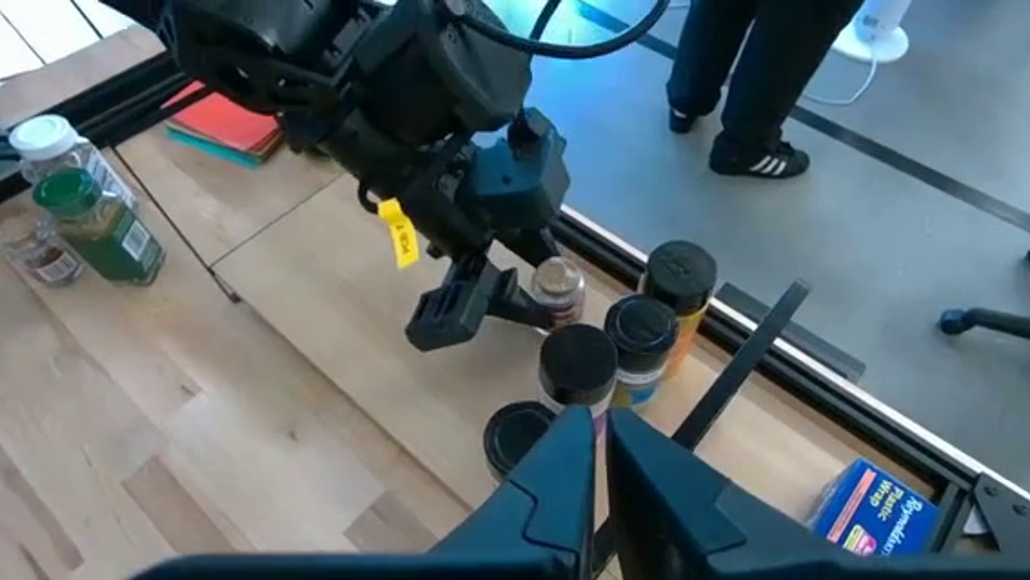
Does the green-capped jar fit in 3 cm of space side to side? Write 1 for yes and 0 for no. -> 0
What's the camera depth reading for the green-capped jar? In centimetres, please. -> Approximately 48.3 cm.
